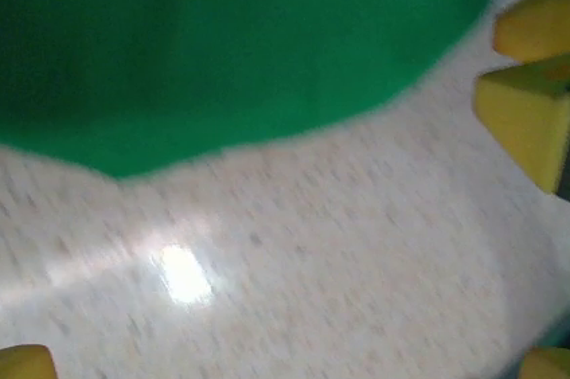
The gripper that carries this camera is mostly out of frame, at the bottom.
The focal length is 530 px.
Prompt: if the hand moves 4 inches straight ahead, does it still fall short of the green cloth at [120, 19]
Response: No.

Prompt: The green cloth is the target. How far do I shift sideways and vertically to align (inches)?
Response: 1.7 inches to the left and 1.9 inches up to line up with the green cloth.

